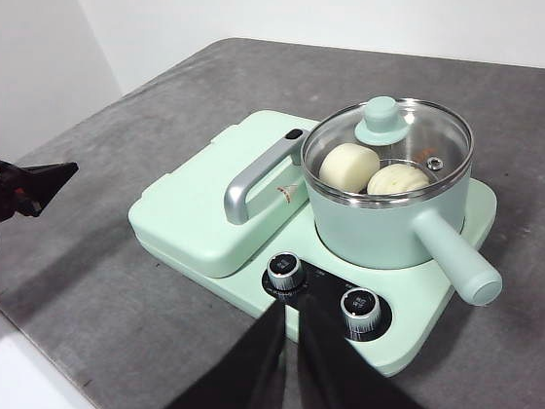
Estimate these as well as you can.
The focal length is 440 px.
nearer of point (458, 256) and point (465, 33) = Point (458, 256).
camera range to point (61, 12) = 1.494 metres.
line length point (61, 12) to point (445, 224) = 1.559 metres.
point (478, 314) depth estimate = 0.416 metres.
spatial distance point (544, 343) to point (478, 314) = 0.058 metres.
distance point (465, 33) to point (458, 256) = 0.595 metres.
